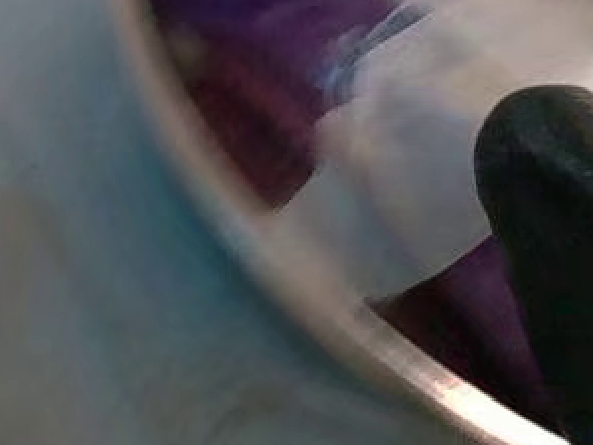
**At which pixel can you see the bowl, and how far away, in m? (Use 'NOT_FOUND' if it's out of view.)**
(339, 122), 0.12 m

**Find how much deeper the surface at (256, 219) is than the surface at (551, 203) in this image. No need to be exact.**
0.02 m

**i need the depth for the surface at (112, 377)
No need to be exact.**
0.11 m

